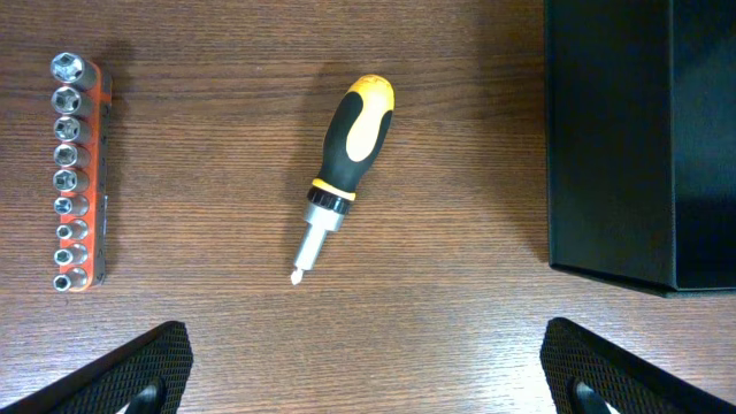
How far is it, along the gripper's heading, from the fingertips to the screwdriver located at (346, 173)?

4.3 in.

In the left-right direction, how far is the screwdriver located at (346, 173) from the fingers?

Left 0.4 in.

